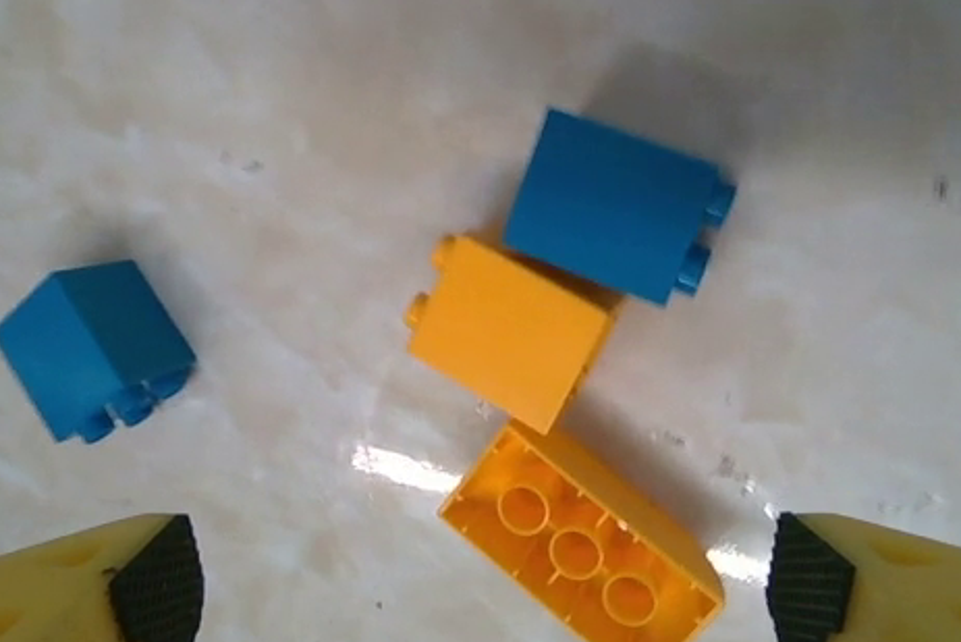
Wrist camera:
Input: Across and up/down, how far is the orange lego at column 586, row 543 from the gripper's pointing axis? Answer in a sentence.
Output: Move the gripper 2.5 cm to the right and 7.7 cm down.
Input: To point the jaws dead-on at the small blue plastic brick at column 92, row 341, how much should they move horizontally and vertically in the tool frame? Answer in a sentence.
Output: It's 10.6 cm to the left and 4.7 cm down in the gripper's frame.
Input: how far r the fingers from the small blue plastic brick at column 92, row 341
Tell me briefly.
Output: Estimated at 16.7 cm.
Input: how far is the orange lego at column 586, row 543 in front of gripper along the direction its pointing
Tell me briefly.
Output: About 7.7 cm.
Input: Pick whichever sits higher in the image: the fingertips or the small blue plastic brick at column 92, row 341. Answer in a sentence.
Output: The small blue plastic brick at column 92, row 341 is higher in the image.
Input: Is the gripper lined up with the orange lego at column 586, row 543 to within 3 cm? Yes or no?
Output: no
